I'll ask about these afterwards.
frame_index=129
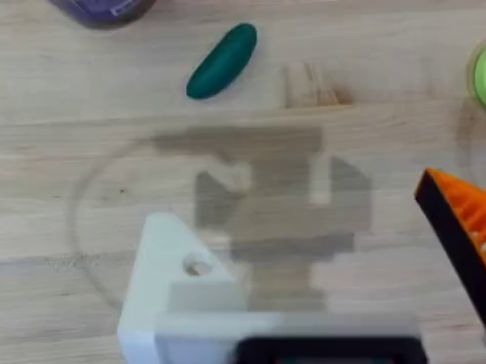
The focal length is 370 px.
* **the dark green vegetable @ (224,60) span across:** 37 mm.
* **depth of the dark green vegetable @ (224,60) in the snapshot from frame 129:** 373 mm.
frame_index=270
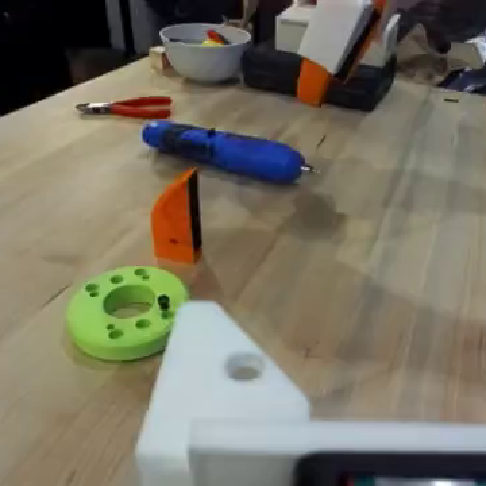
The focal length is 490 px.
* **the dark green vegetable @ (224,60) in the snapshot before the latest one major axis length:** 97 mm.
